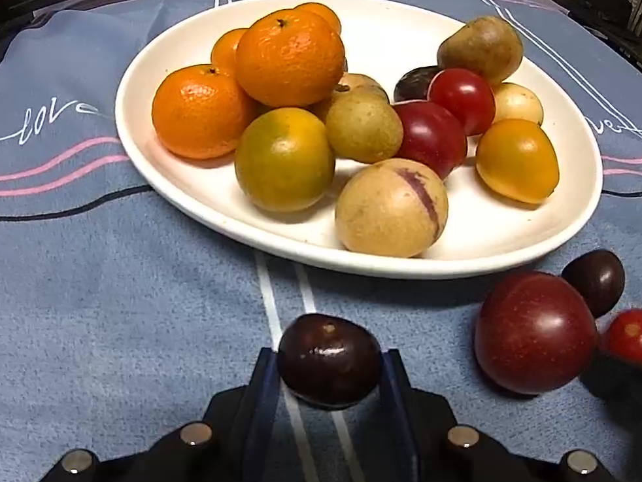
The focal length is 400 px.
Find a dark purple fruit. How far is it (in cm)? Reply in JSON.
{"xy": [329, 360], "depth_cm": 10.8}
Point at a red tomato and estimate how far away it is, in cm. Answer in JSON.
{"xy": [456, 88], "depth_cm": 16.0}
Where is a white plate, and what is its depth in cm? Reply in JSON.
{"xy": [391, 38], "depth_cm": 26.2}
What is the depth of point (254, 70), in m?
0.139
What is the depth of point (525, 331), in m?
0.110
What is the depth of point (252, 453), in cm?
7.9
